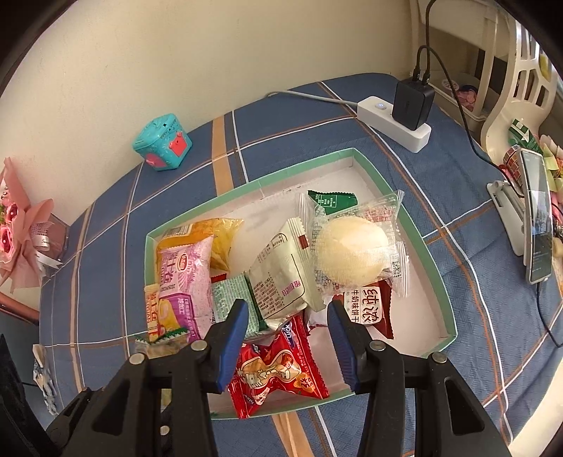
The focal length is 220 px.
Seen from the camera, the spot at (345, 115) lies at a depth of 29 cm.
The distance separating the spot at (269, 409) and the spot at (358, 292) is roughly 13 cm.
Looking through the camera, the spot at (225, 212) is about 26 cm away.
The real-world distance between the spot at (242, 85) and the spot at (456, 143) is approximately 40 cm.
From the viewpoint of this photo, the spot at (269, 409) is 15 cm away.
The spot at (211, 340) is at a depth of 8 cm.
